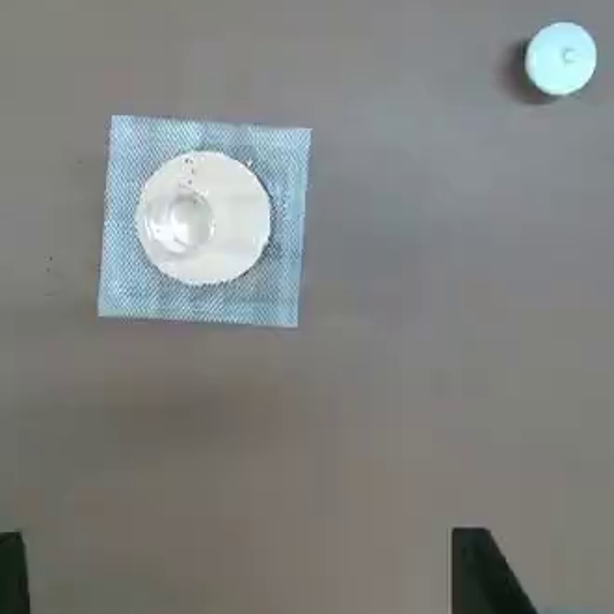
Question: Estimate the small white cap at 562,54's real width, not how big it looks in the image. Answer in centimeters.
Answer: About 5.1 centimeters

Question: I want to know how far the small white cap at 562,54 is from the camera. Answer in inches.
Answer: About 20.8 inches

